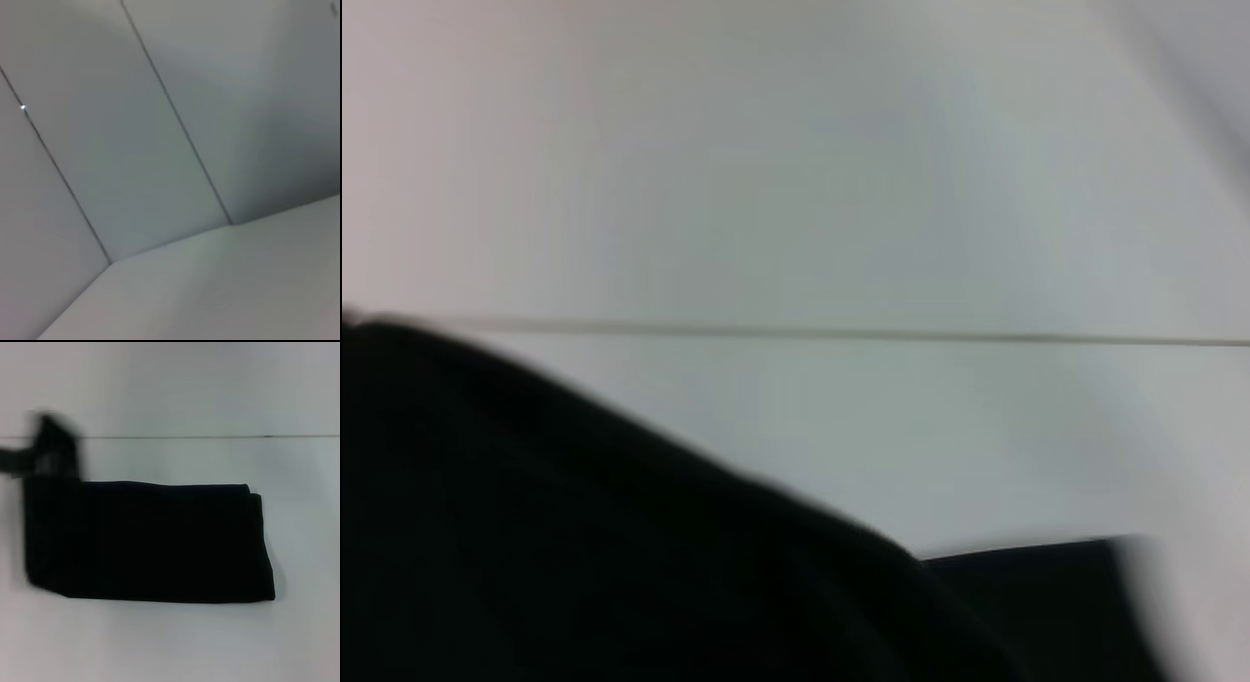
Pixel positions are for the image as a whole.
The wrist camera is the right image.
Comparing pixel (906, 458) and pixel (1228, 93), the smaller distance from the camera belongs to pixel (906, 458).
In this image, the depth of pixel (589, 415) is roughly 36.4 centimetres.
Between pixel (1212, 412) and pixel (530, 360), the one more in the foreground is pixel (530, 360).
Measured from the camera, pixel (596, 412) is 36.7 centimetres away.
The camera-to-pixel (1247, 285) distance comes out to 84.2 centimetres.
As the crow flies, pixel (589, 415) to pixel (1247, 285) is 68.5 centimetres.
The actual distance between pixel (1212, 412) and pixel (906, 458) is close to 31.3 centimetres.
